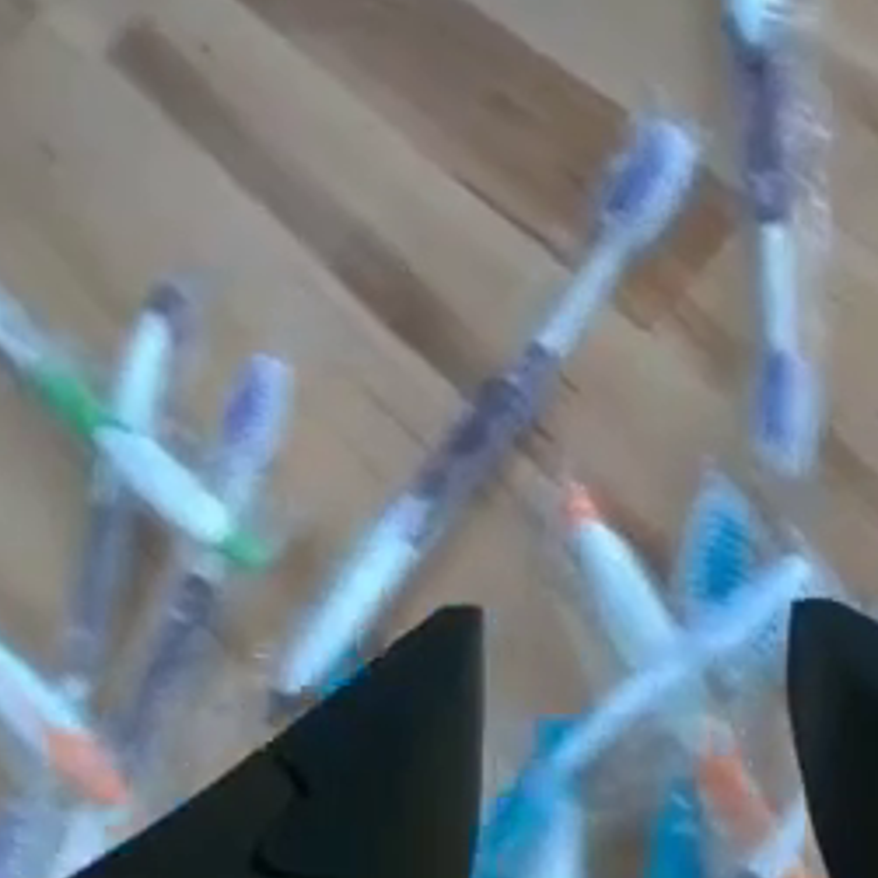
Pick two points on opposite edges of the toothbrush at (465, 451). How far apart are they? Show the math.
Actual span: about 17.8 cm
Opposite edges: (299, 696), (684, 129)
Span in the image = sqrt((684 - 299)^2 + (696 - 129)^2) = 685 px
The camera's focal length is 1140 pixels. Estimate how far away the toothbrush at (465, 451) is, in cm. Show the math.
Distance = focal length * actual span / span in the image = 1140 * 17.8 / 685 = 29.6 cm
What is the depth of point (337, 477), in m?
0.312
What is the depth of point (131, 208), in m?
0.368
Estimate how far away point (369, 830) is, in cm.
6.3
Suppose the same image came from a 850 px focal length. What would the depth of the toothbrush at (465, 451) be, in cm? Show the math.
Distance = focal length * actual span / span in the image = 850 * 17.8 / 685 = 22.1 cm
